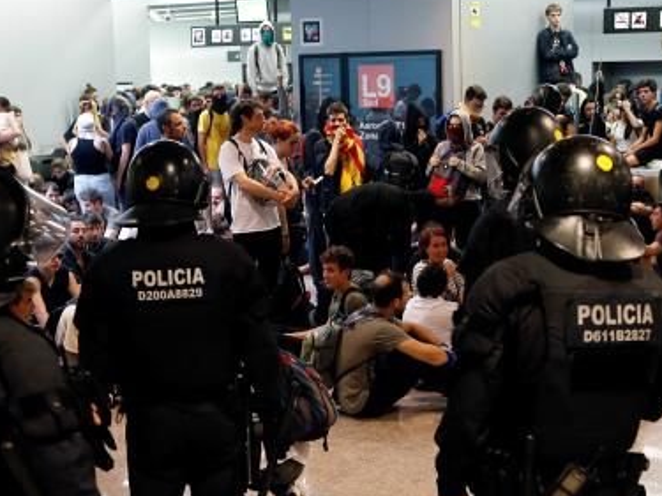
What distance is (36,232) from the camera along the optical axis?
149 inches

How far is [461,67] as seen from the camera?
44.1 feet

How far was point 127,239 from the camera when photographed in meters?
3.71

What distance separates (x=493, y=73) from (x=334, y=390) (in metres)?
7.82

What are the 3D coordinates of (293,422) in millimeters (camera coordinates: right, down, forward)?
(-132, 644, 4400)

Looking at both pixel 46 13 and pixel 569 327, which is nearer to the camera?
pixel 569 327

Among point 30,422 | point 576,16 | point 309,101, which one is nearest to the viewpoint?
point 30,422

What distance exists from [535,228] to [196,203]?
1133mm

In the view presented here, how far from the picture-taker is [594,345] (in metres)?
2.85

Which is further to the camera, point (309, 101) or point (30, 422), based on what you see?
point (309, 101)

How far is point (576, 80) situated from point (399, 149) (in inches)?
204

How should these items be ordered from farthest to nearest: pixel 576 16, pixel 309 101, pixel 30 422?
pixel 576 16 → pixel 309 101 → pixel 30 422

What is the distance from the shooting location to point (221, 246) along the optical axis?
11.8 ft

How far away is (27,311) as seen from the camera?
3.07 m

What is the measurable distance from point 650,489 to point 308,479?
1674 mm

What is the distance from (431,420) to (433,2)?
741 centimetres

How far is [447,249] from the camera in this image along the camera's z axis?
7.35 meters

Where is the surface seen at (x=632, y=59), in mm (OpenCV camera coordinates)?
(4689, -2923, 18444)

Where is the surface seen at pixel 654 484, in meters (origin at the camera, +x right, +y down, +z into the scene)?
(1.56, 1.14, 5.59)

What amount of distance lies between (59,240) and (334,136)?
5.06 meters

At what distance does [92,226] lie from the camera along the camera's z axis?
8.06 m

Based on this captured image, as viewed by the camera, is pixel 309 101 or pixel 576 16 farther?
pixel 576 16

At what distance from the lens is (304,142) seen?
1252cm
